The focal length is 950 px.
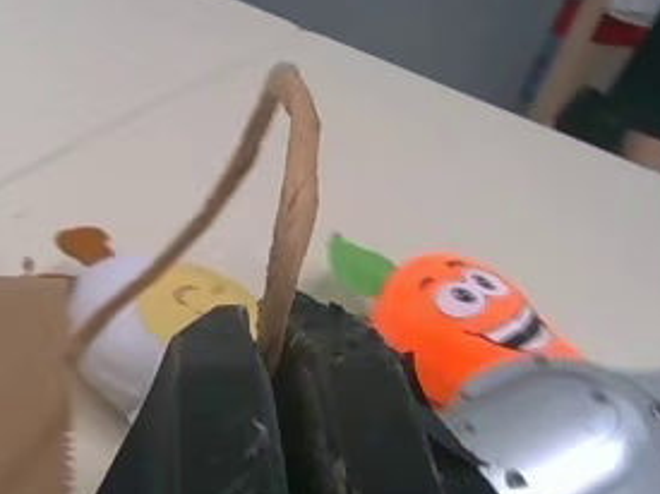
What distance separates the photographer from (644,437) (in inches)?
9.46

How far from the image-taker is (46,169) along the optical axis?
43.6 centimetres

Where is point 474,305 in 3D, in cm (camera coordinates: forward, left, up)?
(35.6, -5.1, -2.2)

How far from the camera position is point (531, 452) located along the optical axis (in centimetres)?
23.4

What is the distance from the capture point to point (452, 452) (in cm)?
7.2

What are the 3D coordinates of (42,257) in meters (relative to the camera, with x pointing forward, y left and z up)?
(0.377, 0.118, -0.004)

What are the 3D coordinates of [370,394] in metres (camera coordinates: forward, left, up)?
(0.073, -0.003, -0.011)

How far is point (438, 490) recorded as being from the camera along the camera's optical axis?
6.5 cm

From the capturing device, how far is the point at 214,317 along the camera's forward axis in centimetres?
8.3

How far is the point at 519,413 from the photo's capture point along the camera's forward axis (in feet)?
0.80

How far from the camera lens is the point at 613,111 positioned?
105.6 cm

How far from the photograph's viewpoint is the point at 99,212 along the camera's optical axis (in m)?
0.42
